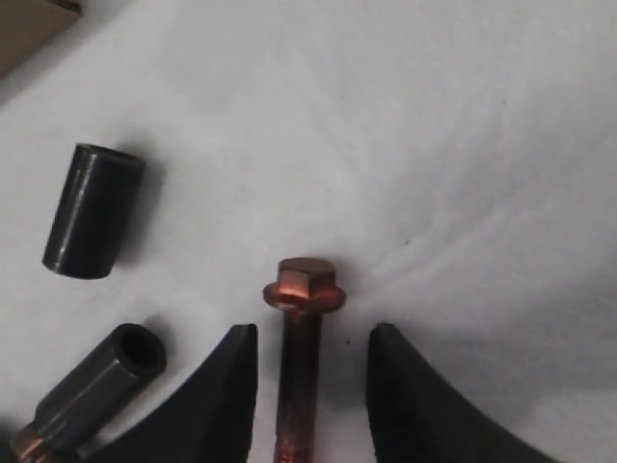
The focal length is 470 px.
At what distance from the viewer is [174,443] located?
70 mm

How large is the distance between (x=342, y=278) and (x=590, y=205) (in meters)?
0.061

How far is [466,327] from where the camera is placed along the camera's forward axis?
118 mm

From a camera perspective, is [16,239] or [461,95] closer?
[461,95]

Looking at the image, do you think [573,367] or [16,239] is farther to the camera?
[16,239]

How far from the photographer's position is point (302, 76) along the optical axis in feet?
0.416

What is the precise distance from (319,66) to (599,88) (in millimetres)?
67

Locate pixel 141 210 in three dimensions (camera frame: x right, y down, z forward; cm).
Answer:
(-5.0, 0.0, 13.8)

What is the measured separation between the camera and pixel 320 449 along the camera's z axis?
12.6 cm

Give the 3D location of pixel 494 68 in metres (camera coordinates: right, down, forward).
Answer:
(0.044, -0.035, 0.116)

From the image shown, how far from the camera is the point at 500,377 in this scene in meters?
0.116

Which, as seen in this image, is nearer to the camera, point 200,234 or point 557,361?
point 557,361

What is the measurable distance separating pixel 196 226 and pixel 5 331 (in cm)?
7.3

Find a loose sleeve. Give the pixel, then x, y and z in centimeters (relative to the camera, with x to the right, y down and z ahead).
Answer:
(94, 209), at (-5.7, 0.0, 12.4)

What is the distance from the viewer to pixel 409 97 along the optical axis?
12.1 cm

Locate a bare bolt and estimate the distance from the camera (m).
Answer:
(302,318), 0.115 m

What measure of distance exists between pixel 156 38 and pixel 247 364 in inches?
3.70

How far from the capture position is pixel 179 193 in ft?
0.444

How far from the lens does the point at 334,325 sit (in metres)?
0.125
